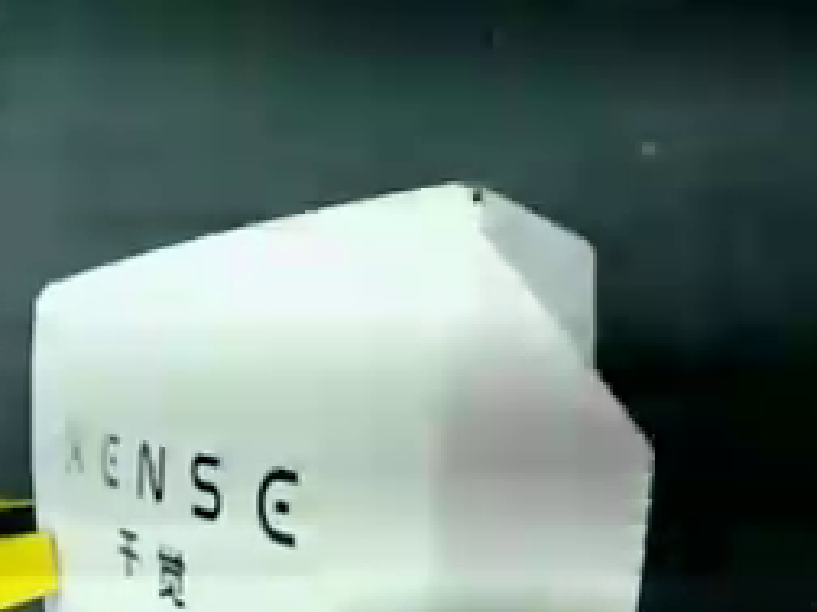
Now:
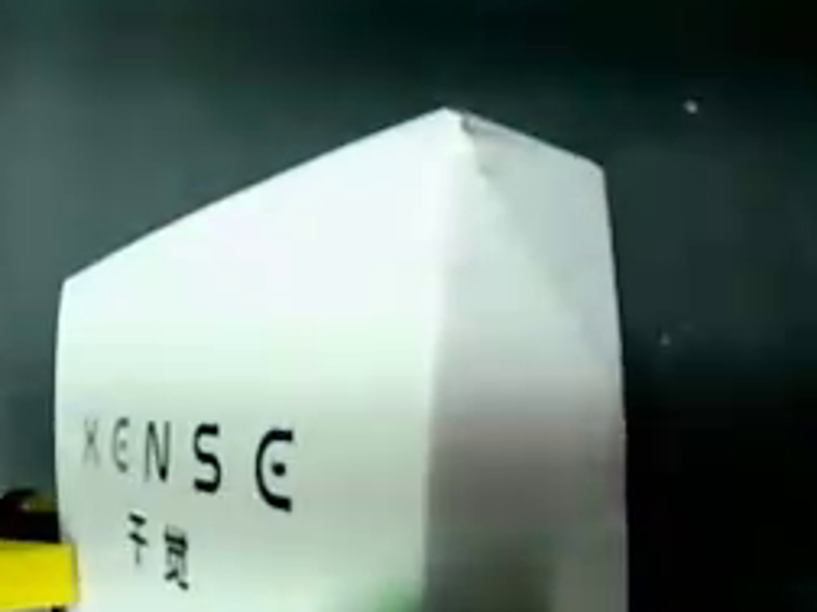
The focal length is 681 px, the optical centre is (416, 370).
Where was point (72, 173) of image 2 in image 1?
[57, 195]
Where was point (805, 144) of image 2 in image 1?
[768, 154]
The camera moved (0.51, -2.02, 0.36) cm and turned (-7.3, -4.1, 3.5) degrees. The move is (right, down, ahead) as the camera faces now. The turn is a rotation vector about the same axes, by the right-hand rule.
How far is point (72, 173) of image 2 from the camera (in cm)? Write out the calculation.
Match in image 1: (57, 195)
Lens distortion: too large to triangulate
Depth ≈ 33.3 cm
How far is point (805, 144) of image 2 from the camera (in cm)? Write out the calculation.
Match in image 1: (768, 154)
Lens distortion: too large to triangulate
Depth ≈ 9.7 cm
